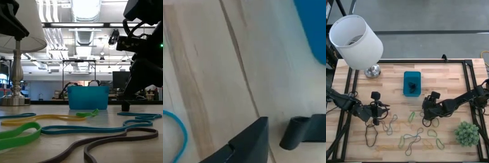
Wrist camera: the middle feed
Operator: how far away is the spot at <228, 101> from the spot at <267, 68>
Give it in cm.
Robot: 4.0 centimeters
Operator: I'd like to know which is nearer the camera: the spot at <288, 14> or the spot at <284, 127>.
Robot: The spot at <284, 127>
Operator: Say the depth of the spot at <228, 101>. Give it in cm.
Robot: 14.6 centimeters
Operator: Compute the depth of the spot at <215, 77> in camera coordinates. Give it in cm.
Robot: 15.0 centimeters
